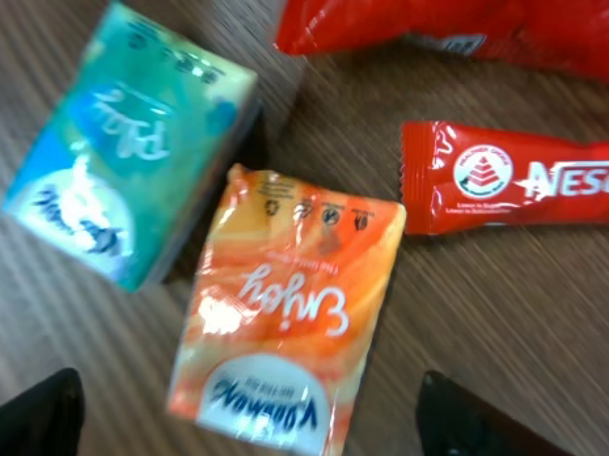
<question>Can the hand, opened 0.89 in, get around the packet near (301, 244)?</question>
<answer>No.</answer>
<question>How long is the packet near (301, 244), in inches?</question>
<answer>2.8</answer>
